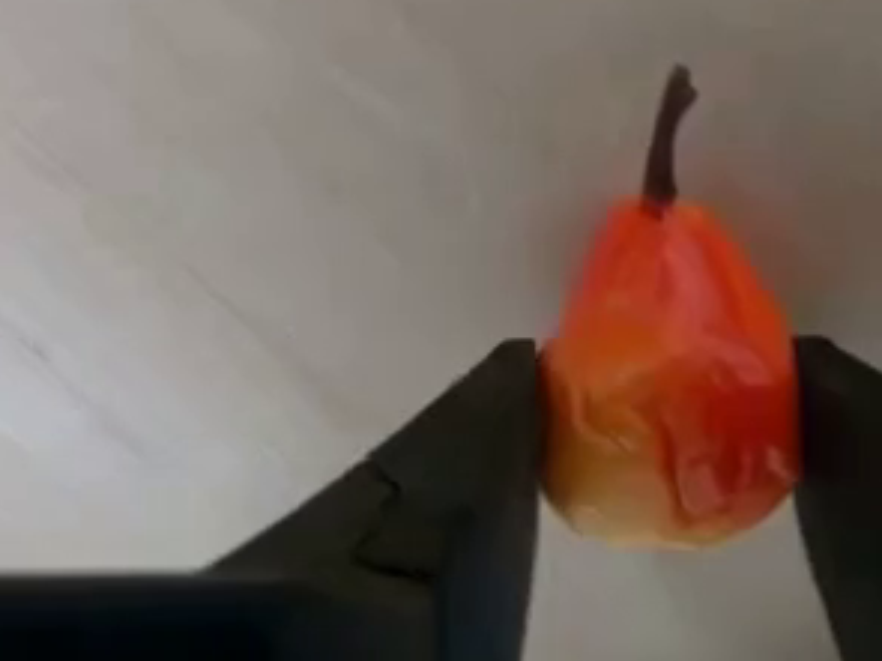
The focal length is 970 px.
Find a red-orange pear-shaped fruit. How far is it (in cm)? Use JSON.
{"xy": [671, 372], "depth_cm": 9.2}
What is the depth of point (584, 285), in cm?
10.0
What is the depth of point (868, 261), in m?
0.100
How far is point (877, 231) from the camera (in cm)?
9.8
